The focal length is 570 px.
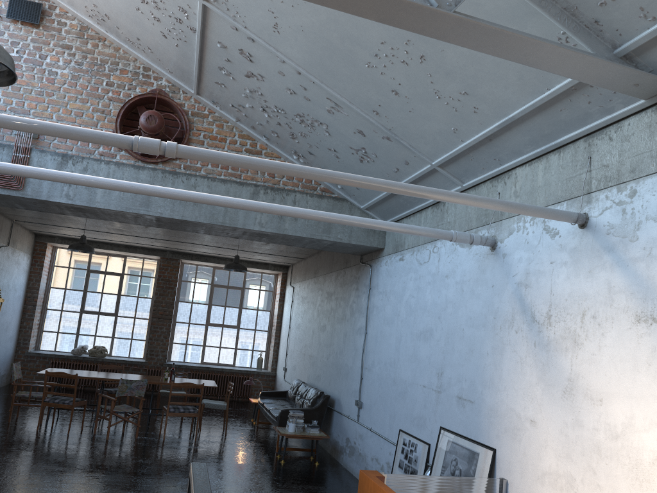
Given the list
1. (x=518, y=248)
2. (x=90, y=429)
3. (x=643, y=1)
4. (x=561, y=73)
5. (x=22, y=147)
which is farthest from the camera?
(x=90, y=429)

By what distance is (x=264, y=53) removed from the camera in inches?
238

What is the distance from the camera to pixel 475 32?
330 centimetres

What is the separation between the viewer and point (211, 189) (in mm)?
8065

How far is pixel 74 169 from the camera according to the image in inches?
301

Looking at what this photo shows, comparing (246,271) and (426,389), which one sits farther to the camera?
(246,271)

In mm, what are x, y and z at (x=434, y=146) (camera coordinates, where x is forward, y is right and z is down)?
(5823, 1087, -1028)

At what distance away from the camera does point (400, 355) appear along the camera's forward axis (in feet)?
24.4

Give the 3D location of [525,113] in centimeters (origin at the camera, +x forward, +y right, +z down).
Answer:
(455, 157, -106)

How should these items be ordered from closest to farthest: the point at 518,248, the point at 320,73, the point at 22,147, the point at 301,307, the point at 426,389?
the point at 518,248 → the point at 320,73 → the point at 426,389 → the point at 22,147 → the point at 301,307

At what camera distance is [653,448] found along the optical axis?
3417 mm

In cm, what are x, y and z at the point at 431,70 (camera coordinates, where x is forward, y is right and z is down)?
(476, 86, -147)

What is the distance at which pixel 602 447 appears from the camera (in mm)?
3818

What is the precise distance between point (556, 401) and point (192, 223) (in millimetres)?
5536

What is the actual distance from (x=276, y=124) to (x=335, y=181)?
4.00 metres

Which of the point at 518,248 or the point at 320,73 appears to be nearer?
the point at 518,248

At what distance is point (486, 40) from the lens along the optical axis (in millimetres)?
3361

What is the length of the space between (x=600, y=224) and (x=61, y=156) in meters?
6.64

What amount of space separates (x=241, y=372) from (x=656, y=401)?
1349 cm

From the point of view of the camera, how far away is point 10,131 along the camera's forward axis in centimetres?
760

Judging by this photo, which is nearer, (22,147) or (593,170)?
(593,170)

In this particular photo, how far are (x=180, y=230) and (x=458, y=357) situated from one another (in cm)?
490

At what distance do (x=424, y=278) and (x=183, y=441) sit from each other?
213 inches
